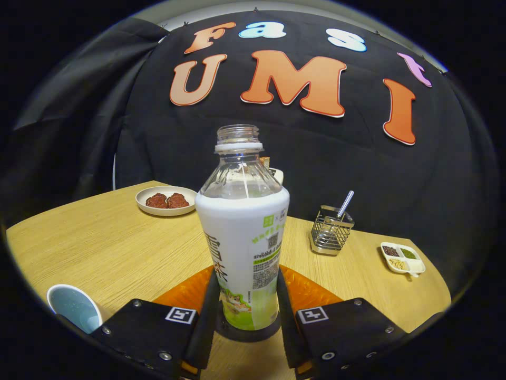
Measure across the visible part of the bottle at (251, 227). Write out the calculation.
True size ~ 4.6 cm
Opposite edges: (201, 223), (283, 231)
Apparent size = sqrt((283 - 201)**2 + (231 - 223)**2) = 82 px
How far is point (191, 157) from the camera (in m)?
0.56
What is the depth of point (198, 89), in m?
0.48
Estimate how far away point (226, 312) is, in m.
0.12
